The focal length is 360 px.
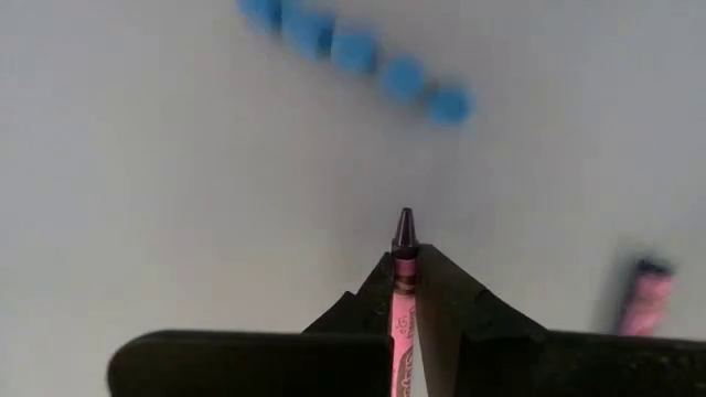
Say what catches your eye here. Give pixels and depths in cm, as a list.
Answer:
- magenta crayon (403, 292): 9.1 cm

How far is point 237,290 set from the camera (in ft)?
0.41

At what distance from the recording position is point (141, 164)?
0.11m

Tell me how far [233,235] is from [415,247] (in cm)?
6.0

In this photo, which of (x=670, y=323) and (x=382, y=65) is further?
(x=670, y=323)

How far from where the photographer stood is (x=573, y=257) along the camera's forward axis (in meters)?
0.11

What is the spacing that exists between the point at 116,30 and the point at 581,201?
0.477ft

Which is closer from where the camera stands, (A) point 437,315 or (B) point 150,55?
(A) point 437,315

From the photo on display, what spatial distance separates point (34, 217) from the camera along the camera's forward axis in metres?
0.12

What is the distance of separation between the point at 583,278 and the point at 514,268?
0.02m

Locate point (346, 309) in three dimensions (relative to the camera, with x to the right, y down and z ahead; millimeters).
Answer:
(-2, 20, 67)

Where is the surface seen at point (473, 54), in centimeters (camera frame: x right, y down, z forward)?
(3.2, -4.0, 9.7)

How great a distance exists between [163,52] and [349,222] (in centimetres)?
7.4

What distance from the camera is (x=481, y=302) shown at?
7.0cm

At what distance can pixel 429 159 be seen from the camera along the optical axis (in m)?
0.11

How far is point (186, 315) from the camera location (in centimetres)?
13.0

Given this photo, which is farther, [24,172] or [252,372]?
[24,172]

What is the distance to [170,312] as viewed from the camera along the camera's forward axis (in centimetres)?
13.0
